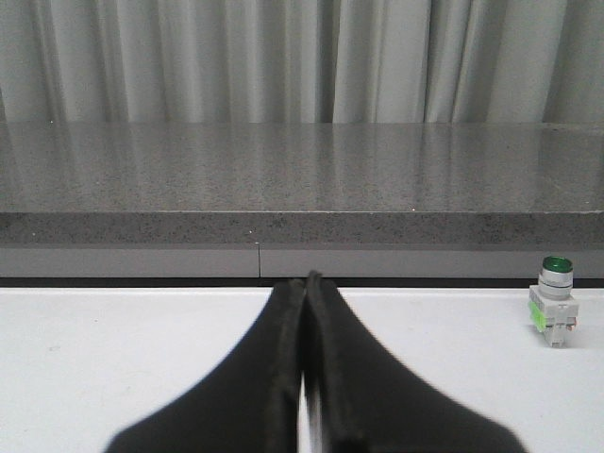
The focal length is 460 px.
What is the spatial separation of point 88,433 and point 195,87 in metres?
0.856

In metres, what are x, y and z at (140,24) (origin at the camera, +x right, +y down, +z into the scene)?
(-0.358, -0.404, 1.033)

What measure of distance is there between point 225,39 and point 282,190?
2.055 feet

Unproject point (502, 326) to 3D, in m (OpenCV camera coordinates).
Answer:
(0.202, 0.120, 0.473)

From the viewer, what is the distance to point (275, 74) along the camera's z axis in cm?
108.8

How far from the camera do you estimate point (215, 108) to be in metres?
1.103

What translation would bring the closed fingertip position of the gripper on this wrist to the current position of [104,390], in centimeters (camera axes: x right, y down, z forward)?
(-15.8, 11.3, 26.0)

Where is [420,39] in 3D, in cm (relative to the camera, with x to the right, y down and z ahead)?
(26.0, -37.1, 103.3)

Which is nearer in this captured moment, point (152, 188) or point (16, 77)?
point (152, 188)

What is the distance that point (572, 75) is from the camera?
3.677 ft

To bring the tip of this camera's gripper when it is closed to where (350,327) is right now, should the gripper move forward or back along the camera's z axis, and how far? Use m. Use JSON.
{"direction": "back", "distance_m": 0.028}

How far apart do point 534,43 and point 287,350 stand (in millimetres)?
1196

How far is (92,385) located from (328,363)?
37.2 cm

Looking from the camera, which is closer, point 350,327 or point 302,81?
point 350,327

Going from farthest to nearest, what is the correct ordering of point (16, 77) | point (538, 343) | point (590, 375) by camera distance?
point (16, 77) → point (538, 343) → point (590, 375)

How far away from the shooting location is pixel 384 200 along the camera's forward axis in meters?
0.542

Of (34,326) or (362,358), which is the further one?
(34,326)

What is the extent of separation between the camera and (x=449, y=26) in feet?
3.379

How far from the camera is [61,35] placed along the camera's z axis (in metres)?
1.017

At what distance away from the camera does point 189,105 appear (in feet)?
3.568

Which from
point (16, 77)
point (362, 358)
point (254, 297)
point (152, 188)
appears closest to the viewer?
point (362, 358)

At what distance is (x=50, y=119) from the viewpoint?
3.602ft

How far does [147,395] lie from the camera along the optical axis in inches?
14.64

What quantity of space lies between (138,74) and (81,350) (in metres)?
0.789

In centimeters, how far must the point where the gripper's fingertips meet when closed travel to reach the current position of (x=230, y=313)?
38.4

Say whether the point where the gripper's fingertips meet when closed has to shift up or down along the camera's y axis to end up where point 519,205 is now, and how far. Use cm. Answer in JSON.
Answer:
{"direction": "up", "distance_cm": 3.6}

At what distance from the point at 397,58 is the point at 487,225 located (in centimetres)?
64.5
